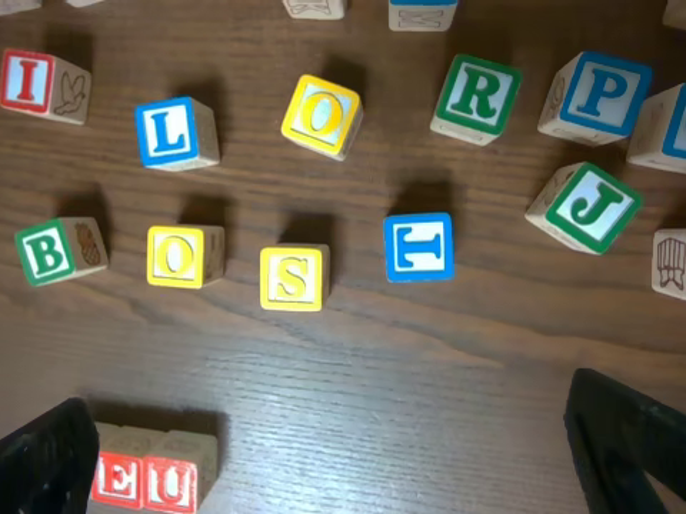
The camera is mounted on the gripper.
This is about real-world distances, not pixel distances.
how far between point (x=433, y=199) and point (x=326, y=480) I get 6.6 inches.
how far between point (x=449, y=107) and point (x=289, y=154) I get 3.4 inches.
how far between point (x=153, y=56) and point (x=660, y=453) I get 10.7 inches.
